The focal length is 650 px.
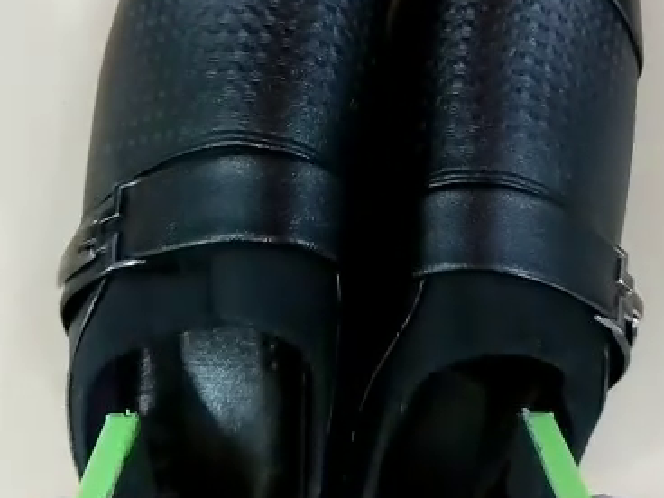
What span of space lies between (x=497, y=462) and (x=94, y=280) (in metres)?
0.104

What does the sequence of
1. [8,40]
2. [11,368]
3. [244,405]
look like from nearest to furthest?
[244,405] < [8,40] < [11,368]

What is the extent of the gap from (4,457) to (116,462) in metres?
0.174

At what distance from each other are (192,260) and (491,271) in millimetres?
65

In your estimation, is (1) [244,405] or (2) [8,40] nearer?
(1) [244,405]

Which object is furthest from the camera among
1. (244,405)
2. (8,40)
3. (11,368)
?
(11,368)

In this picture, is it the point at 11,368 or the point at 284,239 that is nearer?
the point at 284,239

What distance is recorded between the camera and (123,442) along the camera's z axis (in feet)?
0.383

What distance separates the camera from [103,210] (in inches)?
6.03

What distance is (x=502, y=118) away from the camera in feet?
0.498

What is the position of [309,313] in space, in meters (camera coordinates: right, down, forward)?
(-0.005, 0.014, 0.138)

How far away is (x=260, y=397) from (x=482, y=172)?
0.072m

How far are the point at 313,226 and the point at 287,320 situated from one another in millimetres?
22

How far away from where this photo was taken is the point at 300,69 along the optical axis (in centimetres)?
15.2

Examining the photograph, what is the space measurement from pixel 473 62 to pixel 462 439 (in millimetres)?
92

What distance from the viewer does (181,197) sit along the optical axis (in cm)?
14.3

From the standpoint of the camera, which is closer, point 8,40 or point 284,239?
point 284,239

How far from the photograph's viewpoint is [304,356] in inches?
5.39

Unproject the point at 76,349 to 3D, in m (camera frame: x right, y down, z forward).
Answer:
(-0.061, 0.024, 0.146)

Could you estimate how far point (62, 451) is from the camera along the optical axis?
244 millimetres

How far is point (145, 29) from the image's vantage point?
161 mm

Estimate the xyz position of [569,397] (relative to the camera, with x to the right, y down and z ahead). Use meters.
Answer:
(0.056, 0.035, 0.145)

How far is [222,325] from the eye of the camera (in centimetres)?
13.5
